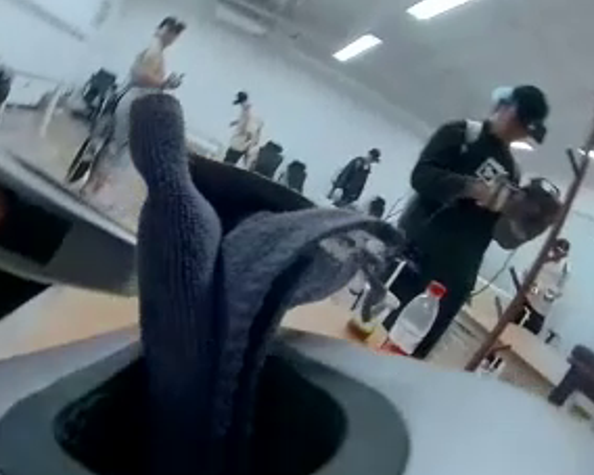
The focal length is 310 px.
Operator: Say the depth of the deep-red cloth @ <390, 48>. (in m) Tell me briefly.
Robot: I can't see the deep-red cloth here.
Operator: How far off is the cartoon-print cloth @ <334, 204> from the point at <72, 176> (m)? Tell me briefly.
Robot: The camera can't see the cartoon-print cloth from here.
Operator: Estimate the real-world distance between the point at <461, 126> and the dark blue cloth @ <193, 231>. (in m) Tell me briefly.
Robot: Roughly 1.50 metres in a straight line.
